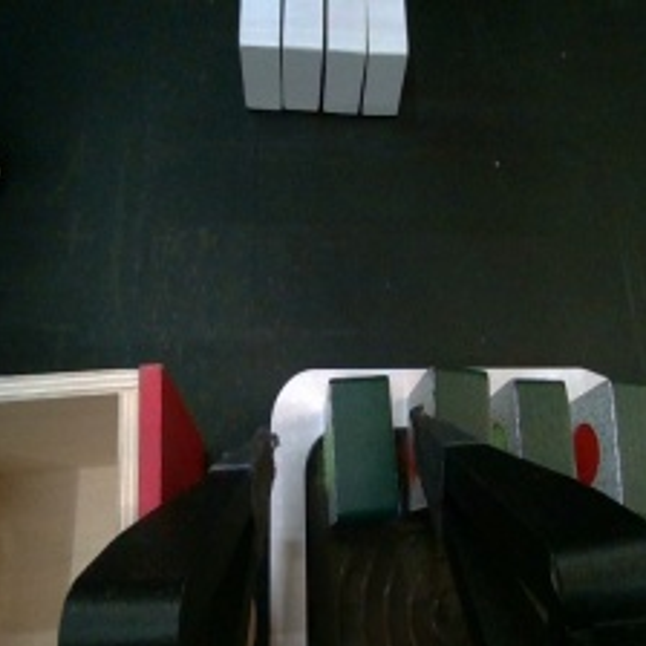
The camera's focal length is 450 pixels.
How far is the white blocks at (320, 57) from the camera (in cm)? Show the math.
Physical span ~ 8.8 cm
Opposite edges: (240, 57), (408, 57)
Span in the image = 408 - 240 = 168 px
Depth = focal length * physical span / span in the image = 450 * 8.8 / 168 = 23.6 cm
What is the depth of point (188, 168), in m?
0.247
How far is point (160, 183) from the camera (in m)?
0.243
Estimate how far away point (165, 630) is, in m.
0.069
